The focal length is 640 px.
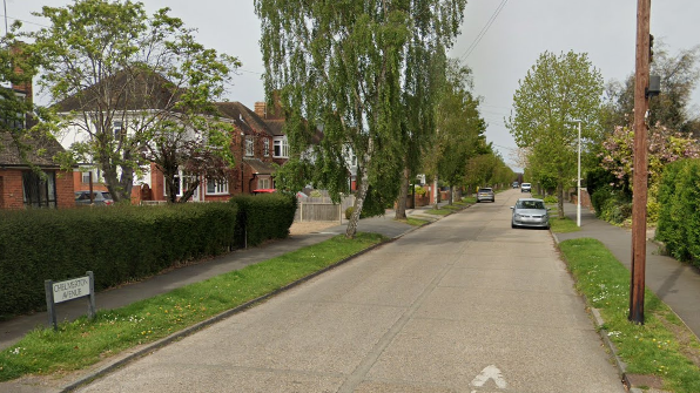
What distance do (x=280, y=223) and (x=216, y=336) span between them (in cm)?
1427

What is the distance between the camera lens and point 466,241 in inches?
1055

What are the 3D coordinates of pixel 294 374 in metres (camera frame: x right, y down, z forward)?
(-0.68, 2.15, 7.64)

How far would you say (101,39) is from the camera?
53.5 feet

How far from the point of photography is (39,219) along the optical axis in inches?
417

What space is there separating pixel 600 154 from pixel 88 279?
31953mm

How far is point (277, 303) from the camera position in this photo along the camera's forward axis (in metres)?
12.6

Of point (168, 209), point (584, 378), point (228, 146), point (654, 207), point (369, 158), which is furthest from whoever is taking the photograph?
point (654, 207)

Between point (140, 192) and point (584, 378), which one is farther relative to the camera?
point (140, 192)

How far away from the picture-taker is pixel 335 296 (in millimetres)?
13390

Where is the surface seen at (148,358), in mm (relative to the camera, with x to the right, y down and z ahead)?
(-2685, 2161, 8302)

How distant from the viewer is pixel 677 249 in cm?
1767

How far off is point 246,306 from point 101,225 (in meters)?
3.34

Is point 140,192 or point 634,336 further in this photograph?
point 140,192

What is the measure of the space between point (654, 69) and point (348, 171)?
73.8 ft

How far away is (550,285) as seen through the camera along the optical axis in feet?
49.7

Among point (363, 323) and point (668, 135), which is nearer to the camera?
point (363, 323)

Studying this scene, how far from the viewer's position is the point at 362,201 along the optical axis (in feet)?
78.4

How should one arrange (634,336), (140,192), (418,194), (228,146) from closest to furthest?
1. (634,336)
2. (228,146)
3. (140,192)
4. (418,194)

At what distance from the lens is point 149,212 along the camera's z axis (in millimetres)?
14541

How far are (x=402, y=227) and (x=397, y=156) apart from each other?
11901 millimetres

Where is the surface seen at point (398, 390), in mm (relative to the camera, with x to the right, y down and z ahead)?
(530, 2145, 7131)

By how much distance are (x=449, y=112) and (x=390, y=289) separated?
105 ft
